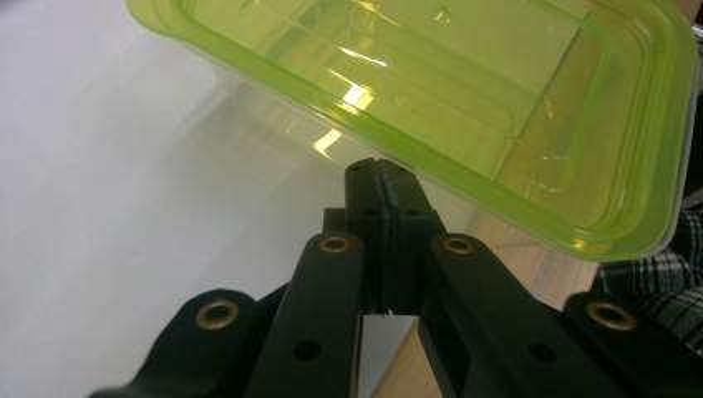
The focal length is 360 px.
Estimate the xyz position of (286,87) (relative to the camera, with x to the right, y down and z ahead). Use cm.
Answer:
(-1.8, -3.1, 9.9)

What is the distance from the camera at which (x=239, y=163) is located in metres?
0.138

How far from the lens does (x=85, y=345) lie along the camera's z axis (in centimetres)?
10.7

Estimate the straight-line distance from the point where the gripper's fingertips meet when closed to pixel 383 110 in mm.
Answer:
60

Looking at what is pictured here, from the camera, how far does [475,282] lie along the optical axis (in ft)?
0.216

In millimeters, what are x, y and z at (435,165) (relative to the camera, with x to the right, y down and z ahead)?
(22, -9, 97)

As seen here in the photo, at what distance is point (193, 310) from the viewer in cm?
6.2

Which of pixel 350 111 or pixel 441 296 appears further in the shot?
pixel 350 111

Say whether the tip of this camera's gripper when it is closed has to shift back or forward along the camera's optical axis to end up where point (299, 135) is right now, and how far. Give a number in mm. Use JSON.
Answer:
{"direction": "forward", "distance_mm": 35}

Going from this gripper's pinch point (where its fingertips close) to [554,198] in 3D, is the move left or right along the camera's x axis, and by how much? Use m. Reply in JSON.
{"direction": "right", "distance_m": 0.068}

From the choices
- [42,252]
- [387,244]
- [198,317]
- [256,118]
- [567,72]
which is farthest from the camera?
[567,72]

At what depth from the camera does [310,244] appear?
7.9 centimetres

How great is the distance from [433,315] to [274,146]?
0.304ft

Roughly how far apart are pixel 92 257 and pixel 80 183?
2.9 cm

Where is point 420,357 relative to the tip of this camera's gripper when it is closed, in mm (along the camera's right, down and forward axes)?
(13, 50, 6)

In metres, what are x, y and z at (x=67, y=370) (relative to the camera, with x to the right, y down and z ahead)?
(-0.083, 0.050, 0.104)

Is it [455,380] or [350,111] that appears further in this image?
[350,111]

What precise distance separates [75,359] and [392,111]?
140mm

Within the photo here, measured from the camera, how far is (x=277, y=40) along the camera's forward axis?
16.5 centimetres

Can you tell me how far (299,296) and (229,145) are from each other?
3.71 inches

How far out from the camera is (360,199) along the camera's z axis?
94 millimetres

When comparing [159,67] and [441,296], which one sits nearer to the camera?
[441,296]

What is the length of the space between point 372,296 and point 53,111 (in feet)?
0.457

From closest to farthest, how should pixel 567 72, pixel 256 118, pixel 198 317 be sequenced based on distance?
pixel 198 317 < pixel 256 118 < pixel 567 72

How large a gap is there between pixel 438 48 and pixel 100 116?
0.149m

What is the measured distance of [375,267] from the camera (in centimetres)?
8.5

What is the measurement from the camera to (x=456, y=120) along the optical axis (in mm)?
156
